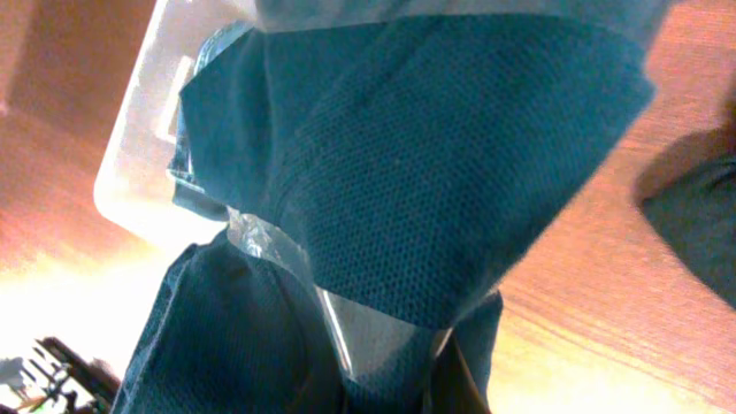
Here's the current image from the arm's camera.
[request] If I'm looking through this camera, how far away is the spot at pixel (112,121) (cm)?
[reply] 59.5 cm
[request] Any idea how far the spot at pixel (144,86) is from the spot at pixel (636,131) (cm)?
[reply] 47.0 cm
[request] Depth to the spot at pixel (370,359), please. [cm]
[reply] 6.5 cm
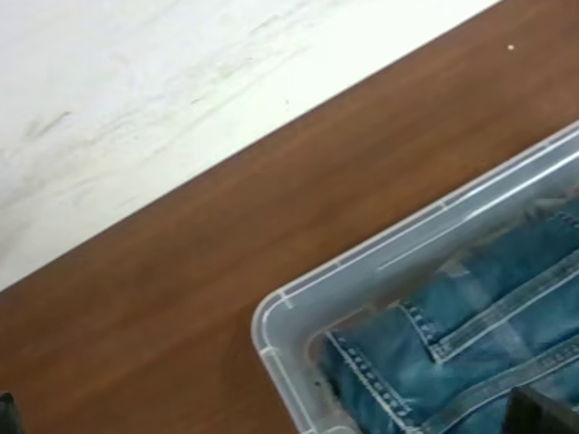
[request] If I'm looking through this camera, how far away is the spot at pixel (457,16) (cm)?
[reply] 53.3 cm
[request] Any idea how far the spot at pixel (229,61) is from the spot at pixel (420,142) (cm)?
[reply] 20.9 cm
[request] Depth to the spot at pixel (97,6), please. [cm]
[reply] 31.8 cm
